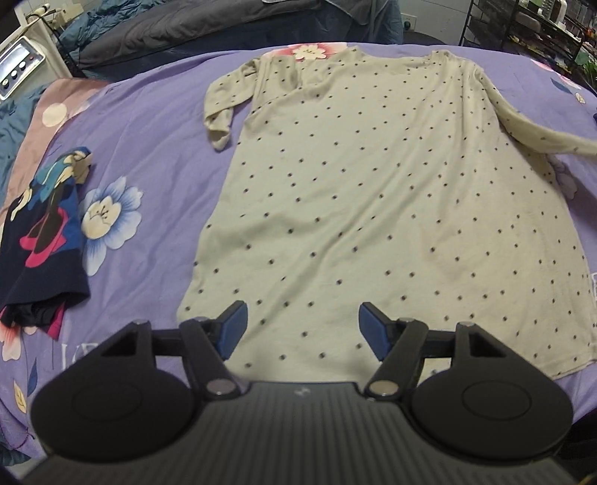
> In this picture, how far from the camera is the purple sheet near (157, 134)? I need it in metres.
It's 0.363 m away.
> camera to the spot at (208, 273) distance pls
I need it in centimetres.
The spot at (208, 273) sits about 26.2 cm away.
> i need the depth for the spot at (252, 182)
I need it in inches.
Estimated at 12.2 in.
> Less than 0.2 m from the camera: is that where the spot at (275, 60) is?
Nope
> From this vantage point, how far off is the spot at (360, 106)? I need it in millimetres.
The depth is 353 mm.
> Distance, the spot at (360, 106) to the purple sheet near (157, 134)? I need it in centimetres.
My estimate is 30.7 cm.
